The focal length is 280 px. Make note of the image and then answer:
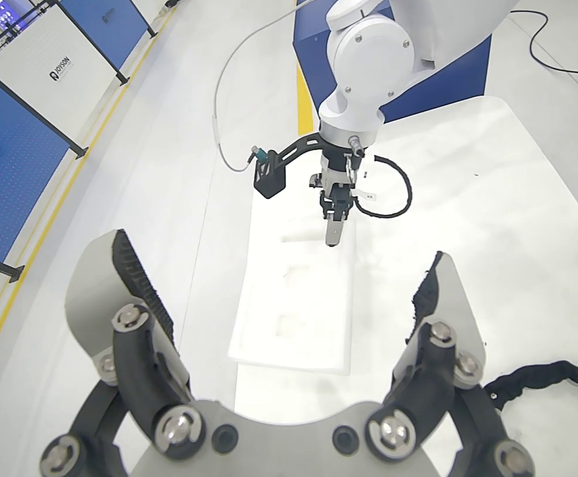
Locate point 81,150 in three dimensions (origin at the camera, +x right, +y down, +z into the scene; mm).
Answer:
(-2295, -978, 3043)

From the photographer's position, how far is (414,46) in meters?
0.297

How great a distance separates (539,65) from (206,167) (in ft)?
6.640

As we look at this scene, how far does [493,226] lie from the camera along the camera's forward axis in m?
0.460

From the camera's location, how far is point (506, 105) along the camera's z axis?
577 mm

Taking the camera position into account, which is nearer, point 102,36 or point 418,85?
point 418,85

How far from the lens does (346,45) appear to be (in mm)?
255

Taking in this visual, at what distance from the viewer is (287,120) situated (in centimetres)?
192.9

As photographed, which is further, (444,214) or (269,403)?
(444,214)

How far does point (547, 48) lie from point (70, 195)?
12.389 feet

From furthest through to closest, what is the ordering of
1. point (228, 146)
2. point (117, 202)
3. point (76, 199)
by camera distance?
point (76, 199) > point (117, 202) > point (228, 146)

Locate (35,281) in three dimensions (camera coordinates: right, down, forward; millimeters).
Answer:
(-1977, 337, 2109)

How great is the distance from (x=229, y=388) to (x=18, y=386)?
152.8 cm

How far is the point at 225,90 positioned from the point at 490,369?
9.042 ft

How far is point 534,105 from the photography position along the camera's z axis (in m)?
1.269

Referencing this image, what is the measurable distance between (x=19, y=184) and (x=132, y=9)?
3.507 m

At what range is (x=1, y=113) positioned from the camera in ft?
7.695

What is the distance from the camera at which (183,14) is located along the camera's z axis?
4.643 m

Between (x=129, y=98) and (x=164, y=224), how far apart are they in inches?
101.90

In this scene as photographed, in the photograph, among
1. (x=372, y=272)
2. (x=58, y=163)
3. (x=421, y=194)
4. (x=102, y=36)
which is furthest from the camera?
(x=102, y=36)

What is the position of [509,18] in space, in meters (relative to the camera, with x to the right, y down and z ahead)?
(1.385, -1.388, 1.649)

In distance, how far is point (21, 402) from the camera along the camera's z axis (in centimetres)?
151.3
